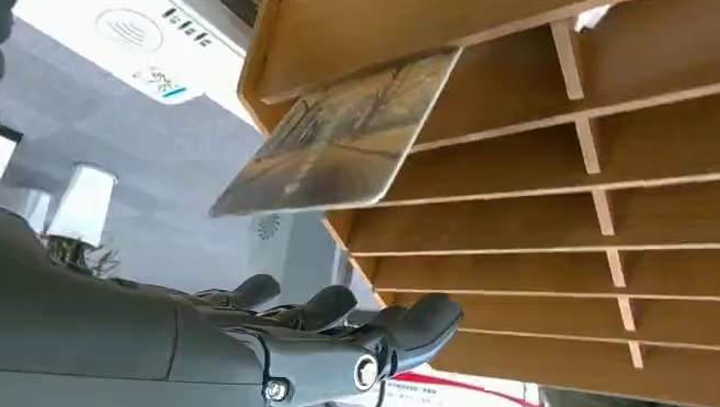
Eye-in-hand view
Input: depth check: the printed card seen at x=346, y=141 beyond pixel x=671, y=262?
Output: Nope
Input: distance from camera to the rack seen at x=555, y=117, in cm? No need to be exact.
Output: ~13 cm
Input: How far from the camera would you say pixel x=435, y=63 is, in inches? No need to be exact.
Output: ~5 in
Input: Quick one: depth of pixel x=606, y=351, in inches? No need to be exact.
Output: ~8 in
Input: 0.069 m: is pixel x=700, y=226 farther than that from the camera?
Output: Yep
